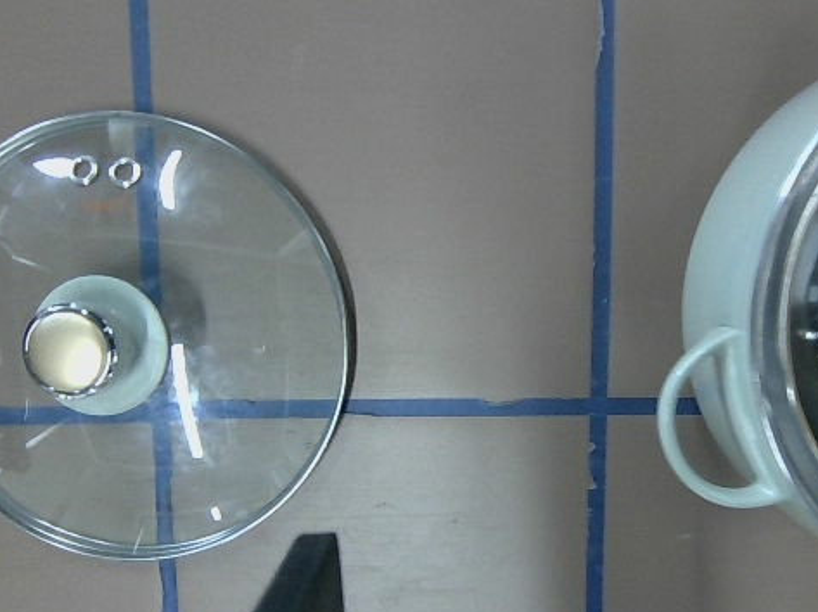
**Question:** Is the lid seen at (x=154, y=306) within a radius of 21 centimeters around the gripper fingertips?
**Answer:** No

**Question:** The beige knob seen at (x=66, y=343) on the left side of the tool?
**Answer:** Yes

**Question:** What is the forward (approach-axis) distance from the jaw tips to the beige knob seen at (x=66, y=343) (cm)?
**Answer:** 21.1 centimeters

